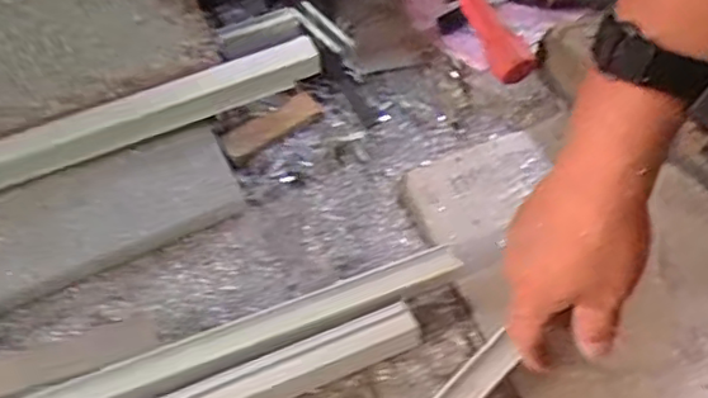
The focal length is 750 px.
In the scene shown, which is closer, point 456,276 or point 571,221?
point 571,221

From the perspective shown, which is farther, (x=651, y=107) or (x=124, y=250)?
(x=124, y=250)

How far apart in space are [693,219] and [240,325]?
36.1cm

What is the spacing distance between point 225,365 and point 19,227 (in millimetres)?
185

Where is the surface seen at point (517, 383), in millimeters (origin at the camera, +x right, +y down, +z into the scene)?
(115, 130, 526)

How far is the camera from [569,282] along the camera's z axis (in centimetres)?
41.0

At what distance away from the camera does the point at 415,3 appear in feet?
2.219

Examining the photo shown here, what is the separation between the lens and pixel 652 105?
364mm

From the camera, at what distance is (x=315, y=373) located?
513 millimetres

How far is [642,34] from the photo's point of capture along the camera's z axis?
0.360m

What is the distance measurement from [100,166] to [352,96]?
0.211 m

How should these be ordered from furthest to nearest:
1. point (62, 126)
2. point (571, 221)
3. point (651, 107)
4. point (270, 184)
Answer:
1. point (270, 184)
2. point (62, 126)
3. point (571, 221)
4. point (651, 107)

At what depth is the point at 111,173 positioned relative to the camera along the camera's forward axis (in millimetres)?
561

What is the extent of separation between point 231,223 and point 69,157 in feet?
0.421

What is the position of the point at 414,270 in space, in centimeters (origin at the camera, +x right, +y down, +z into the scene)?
(4.3, 5.2, 53.9)

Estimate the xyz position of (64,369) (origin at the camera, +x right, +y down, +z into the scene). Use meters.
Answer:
(-0.193, 0.114, 0.498)

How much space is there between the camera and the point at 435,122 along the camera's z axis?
63.7cm

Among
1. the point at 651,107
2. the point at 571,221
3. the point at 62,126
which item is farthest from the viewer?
the point at 62,126

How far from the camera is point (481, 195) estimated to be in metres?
0.596

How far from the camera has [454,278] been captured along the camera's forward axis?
1.834 feet

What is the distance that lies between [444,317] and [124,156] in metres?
0.268

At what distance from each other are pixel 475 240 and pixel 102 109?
0.975ft
